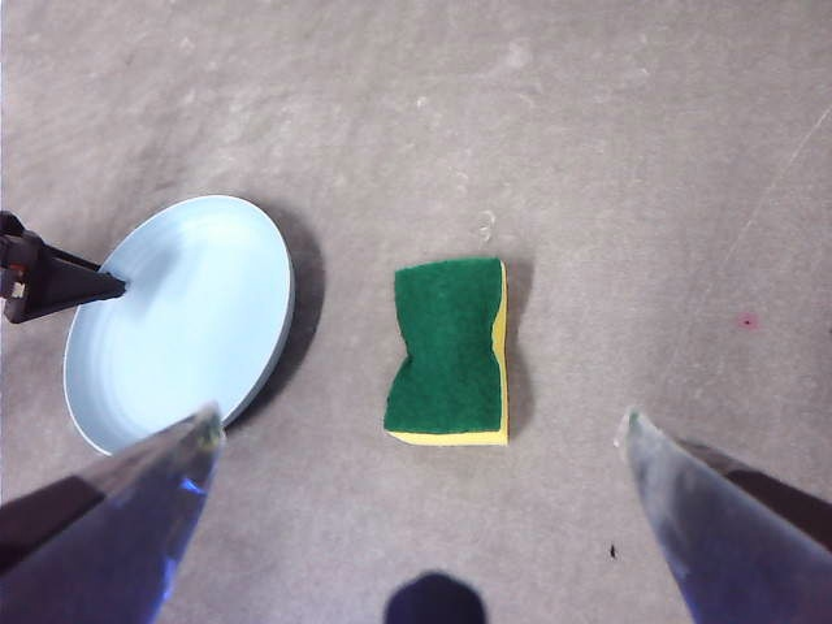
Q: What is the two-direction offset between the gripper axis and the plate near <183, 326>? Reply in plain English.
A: The alignment correction needed for the plate near <183, 326> in the tool frame is 18.0cm left and 9.8cm down.
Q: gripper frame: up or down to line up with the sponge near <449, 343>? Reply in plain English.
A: To aim directly at the sponge near <449, 343>, the end effector must shift, in its own frame, down.
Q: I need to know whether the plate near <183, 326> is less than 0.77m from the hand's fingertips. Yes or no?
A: yes
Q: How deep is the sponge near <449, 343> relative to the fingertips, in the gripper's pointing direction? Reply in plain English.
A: Along the tool axis, the sponge near <449, 343> sits beyond the tool tip by 18.6cm.
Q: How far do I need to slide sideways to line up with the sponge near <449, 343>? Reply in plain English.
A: The arm's lateral step to align the jaws with the sponge near <449, 343> is 1.2cm right.
